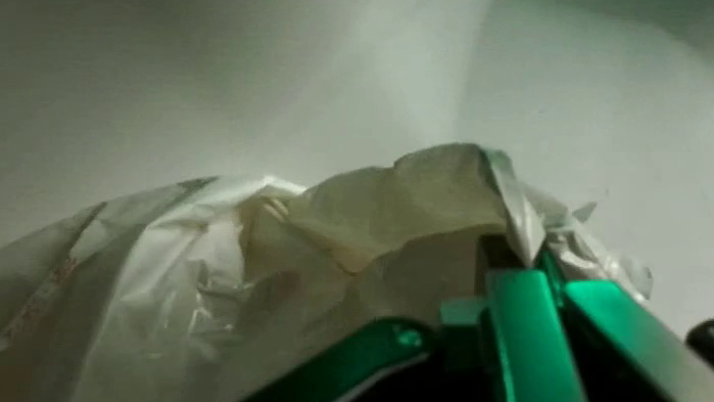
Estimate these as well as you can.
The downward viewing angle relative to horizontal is 70 degrees.
